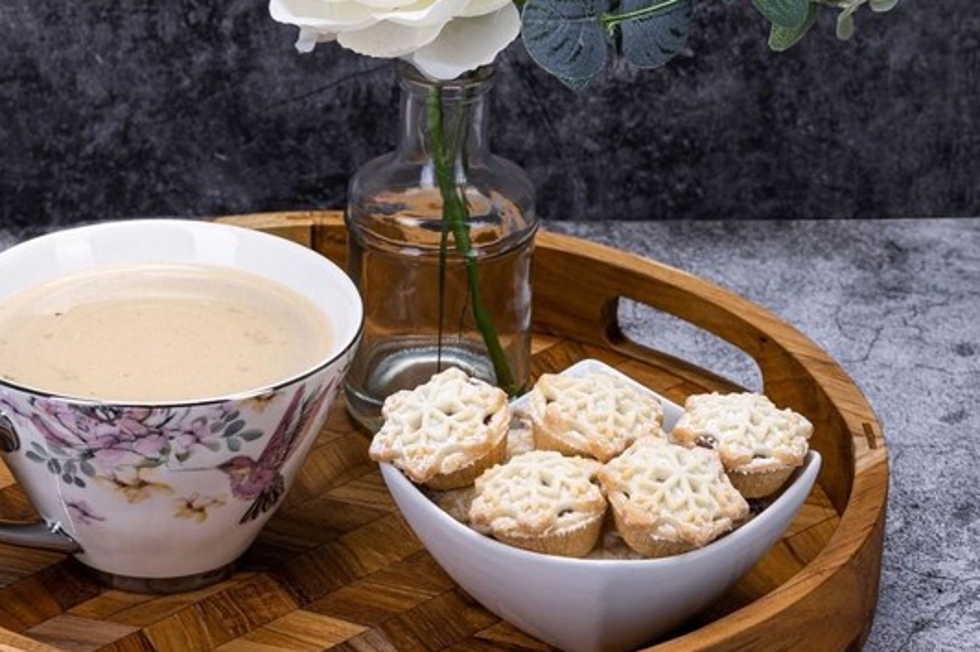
Input: depth of the floral teacup located at column 140, row 450
In inches, please. Reply in plain English.
Output: In this image, the depth of the floral teacup located at column 140, row 450 is roughly 37.5 in.
Input: Quick one: depth of the white bowl located at column 597, row 584, in inches? Reply in plain English.
Output: The distance from the camera to the white bowl located at column 597, row 584 is 36.3 in.
Input: Next: the surface at column 301, row 595 or the surface at column 861, row 352, which is closer to the camera? Reply in plain English.
Output: Of the surface at column 301, row 595 and the surface at column 861, row 352, nearest the camera position is the surface at column 301, row 595.
